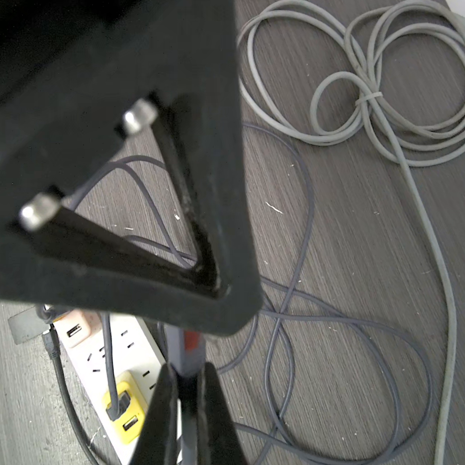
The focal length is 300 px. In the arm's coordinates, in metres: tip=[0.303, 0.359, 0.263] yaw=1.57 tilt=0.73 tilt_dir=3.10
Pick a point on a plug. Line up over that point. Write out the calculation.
Plug: pixel (186, 353)
Where the gripper would land: (184, 319)
Gap right in the picture ≈ -0.002 m
Gap up in the picture ≈ 0.009 m, after correcting for the viewing angle (in raw pixels, the point is below the landing spot)
Picture right, in the arm's axes = (cos(yaw), sin(yaw)) = (cos(1.57), sin(1.57)) = (0.001, 1.000)
Picture up, in the arm's axes = (-sin(yaw), cos(yaw)) = (-1.000, 0.001)
Move = gap right · picture right + gap up · picture up = -0.002 · (0.001, 1.000) + 0.009 · (-1.000, 0.001) = (-0.009, -0.002) m
Goal = tip + move = (0.303, 0.359) + (-0.009, -0.002) = (0.294, 0.357) m
Length of the move = √((-0.009)² + (-0.002)²) = 0.009 m
Already lined up (within 0.02 m)? 0.009 < 0.02, so yes
